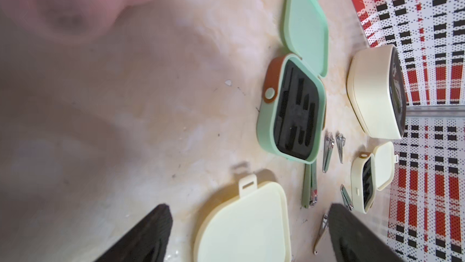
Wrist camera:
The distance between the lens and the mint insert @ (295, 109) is 223 mm.
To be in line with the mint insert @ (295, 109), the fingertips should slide 59 mm to the right.
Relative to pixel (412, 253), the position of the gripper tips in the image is higher.
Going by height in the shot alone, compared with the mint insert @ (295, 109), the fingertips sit lower.
